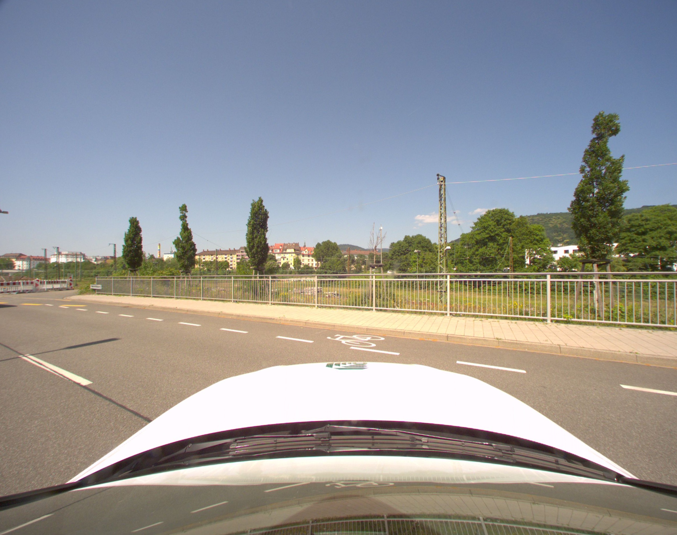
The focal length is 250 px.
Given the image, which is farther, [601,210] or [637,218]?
[637,218]

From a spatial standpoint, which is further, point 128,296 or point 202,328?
point 128,296

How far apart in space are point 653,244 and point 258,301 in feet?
278

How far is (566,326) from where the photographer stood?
20.5 ft

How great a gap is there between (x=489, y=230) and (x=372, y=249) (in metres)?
76.5

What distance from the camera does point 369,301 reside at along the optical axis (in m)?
10.7

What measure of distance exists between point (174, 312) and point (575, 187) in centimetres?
1515

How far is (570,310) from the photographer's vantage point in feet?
25.2

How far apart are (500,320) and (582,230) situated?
3.85 metres

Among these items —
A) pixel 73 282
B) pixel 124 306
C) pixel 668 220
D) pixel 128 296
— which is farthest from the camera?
pixel 668 220

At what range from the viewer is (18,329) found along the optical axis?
24.1ft

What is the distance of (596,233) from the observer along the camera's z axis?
23.9 feet

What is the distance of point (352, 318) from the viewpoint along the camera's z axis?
773 centimetres

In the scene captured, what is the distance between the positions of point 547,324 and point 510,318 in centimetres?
100

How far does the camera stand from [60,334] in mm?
6837

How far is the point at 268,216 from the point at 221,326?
8009mm

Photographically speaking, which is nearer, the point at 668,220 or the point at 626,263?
the point at 668,220

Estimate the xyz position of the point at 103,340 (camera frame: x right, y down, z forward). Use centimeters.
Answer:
(-570, 175, 601)

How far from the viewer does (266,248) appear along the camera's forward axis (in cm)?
1450

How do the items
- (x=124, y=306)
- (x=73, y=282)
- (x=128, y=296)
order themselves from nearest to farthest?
(x=124, y=306) < (x=128, y=296) < (x=73, y=282)

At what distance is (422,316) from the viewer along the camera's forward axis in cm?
772

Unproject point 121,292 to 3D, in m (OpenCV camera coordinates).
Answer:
(-15.46, 1.86, 17.62)

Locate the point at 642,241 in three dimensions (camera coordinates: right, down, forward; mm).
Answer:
(67960, -5526, 57610)
